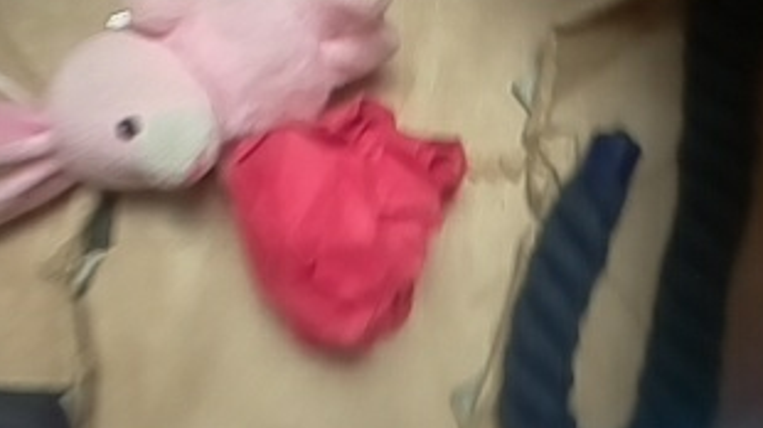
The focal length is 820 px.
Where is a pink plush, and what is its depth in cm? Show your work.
Position in the image: (225, 52)
Edges: (116, 23), (197, 178)
Apparent span = √((197 − 116)² + (178 − 23)²) = 175 px
Real span ≈ 4.2 cm
Distance = focal length × real span / apparent span = 820 × 4.2 / 175 = 19.7 cm
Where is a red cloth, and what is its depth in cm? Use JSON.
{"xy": [340, 200], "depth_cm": 17.7}
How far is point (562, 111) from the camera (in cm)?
21.3
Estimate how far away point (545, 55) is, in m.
0.216
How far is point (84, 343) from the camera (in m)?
0.207
